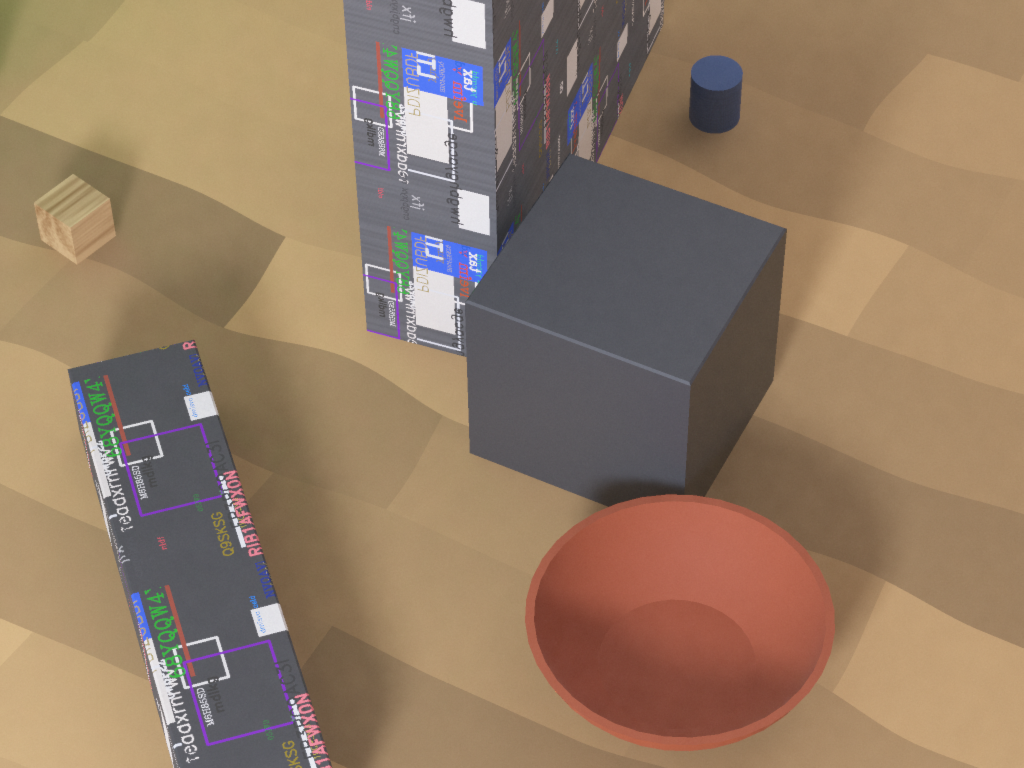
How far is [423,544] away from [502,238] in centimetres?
11.2

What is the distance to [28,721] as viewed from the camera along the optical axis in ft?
3.16

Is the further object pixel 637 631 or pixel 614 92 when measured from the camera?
pixel 614 92

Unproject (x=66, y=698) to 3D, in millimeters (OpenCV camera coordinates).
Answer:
(-151, 106, 969)

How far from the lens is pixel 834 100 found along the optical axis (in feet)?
3.79

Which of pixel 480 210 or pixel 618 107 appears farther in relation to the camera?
pixel 618 107

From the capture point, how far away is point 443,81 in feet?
3.16

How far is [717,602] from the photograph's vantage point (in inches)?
38.81

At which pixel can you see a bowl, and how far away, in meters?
(679, 621), 0.982 meters

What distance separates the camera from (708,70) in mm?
1134

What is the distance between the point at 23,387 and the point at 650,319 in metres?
0.25

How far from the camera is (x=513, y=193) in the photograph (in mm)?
1018

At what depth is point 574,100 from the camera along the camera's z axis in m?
1.07

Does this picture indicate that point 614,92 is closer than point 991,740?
No

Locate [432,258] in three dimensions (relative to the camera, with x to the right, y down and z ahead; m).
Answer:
(-0.029, -0.045, 1.032)

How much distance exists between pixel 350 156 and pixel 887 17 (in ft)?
0.77

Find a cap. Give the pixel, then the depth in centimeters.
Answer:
[715,94], 112.8 centimeters

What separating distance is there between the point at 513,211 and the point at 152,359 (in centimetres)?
13.9

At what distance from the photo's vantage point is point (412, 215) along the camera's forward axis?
1019 mm
